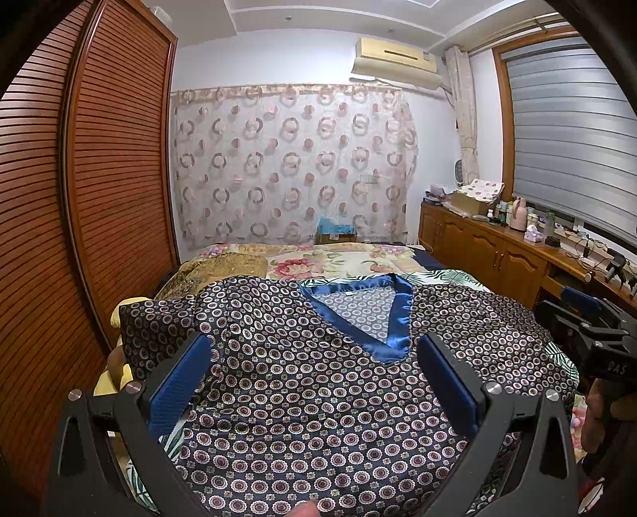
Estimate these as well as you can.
**Question:** Is the spot at (x=432, y=296) or the spot at (x=503, y=169) the nearer one?
**Answer:** The spot at (x=432, y=296)

**Question:** Is the spot at (x=131, y=168) or the spot at (x=432, y=295) the nearer one?
**Answer:** The spot at (x=432, y=295)

**Question:** From the camera, how far is the spot at (x=432, y=103) (cm)?
**Answer:** 183 centimeters

**Question:** Give me the range from the camera to the spot at (x=224, y=88). In cm, please.
**Answer:** 167 centimeters

**Question:** Can you tell how far the spot at (x=297, y=190) is from the camera (cm)?
**Answer:** 210 centimeters

